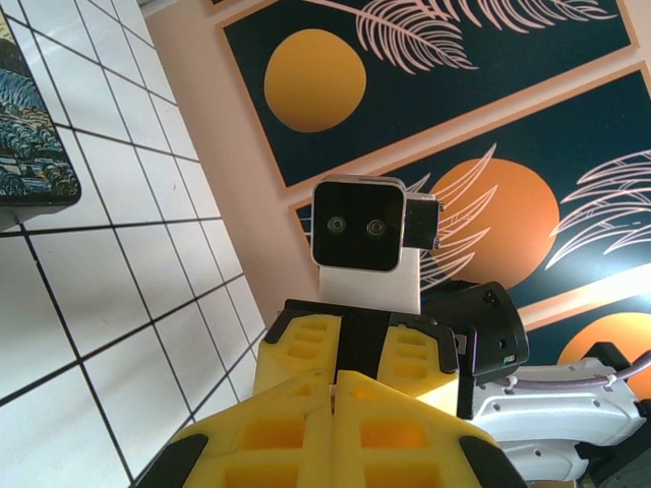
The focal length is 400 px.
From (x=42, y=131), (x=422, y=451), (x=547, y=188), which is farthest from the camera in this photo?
(x=547, y=188)

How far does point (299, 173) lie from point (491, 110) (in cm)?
34.6

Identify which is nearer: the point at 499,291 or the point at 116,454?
the point at 499,291

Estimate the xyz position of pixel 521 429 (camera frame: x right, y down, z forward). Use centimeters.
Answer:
(16.2, 15.0, 32.7)

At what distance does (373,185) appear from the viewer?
177 mm

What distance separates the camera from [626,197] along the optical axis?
0.673 meters

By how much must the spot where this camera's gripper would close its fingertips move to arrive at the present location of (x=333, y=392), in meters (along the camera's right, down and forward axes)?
(0.000, -0.005, -0.015)

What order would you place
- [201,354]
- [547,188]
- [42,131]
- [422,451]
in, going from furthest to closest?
[547,188] > [201,354] > [42,131] > [422,451]

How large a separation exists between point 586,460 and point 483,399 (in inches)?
5.62

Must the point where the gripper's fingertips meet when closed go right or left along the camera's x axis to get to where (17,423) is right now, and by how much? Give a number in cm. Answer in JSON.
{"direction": "left", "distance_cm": 18.0}

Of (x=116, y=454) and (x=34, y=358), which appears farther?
(x=116, y=454)

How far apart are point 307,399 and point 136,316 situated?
34.0 cm

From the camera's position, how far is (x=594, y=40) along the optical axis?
0.656 meters

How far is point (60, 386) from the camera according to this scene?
267 millimetres

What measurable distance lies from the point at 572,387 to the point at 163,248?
42.9 centimetres

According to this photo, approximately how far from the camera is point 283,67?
709 millimetres

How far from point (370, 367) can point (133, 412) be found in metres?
0.240

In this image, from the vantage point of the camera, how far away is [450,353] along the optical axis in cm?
14.5

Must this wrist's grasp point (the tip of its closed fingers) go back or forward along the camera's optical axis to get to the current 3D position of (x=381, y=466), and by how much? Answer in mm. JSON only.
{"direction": "back", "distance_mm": 36}

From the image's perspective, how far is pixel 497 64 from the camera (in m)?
0.673

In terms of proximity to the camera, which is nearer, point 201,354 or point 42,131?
point 42,131

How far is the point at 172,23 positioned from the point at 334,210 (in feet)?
2.319

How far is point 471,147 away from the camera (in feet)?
2.255

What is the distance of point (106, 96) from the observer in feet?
1.510

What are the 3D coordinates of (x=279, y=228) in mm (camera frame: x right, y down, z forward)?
(-80, -33, 727)

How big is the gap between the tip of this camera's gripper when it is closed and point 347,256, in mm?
99

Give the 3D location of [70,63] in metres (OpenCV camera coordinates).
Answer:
(-0.264, -0.191, 0.415)
